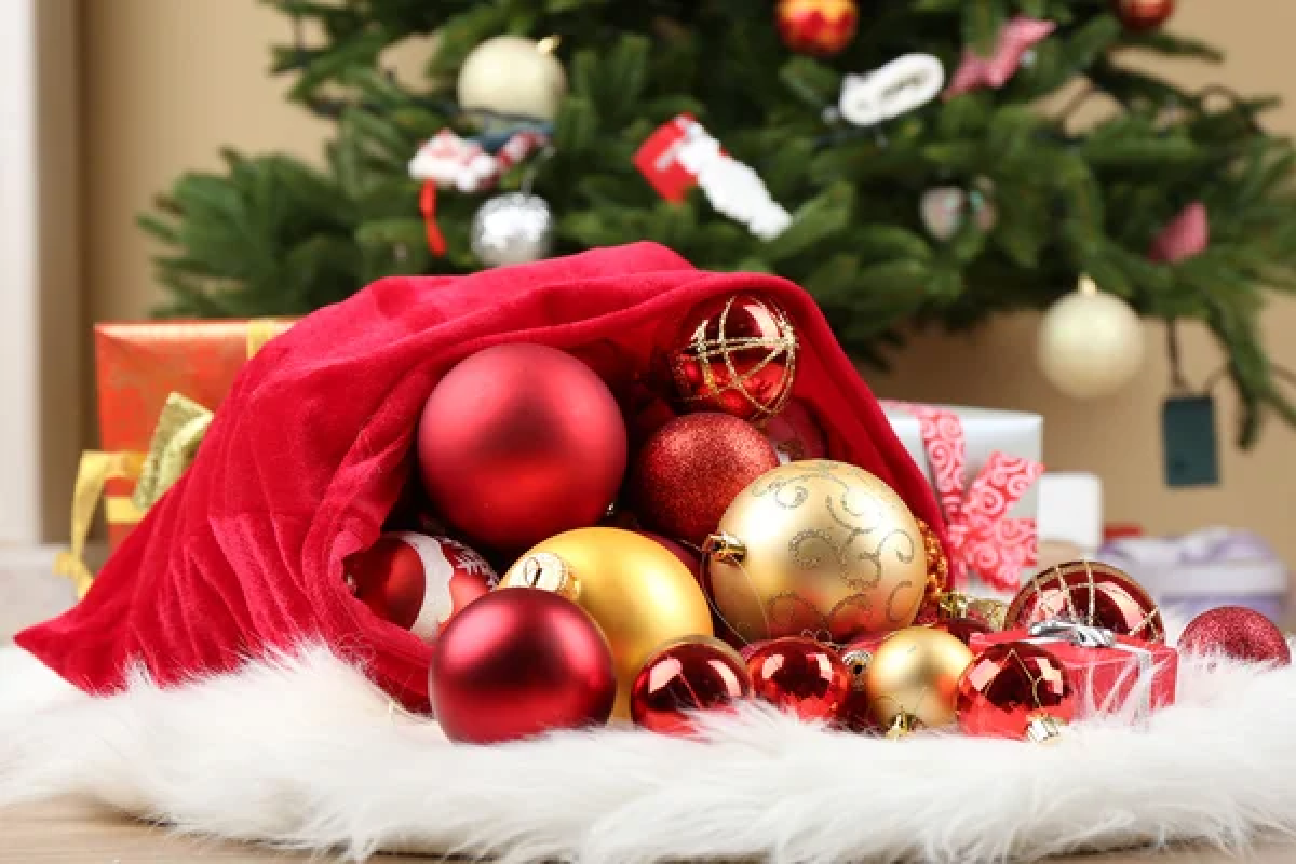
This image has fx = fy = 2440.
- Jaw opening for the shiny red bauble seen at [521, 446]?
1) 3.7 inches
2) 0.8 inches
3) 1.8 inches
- 1)
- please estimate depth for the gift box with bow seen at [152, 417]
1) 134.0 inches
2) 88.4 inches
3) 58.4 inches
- 3)
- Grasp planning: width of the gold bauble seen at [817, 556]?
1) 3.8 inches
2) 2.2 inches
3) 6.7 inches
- 1)
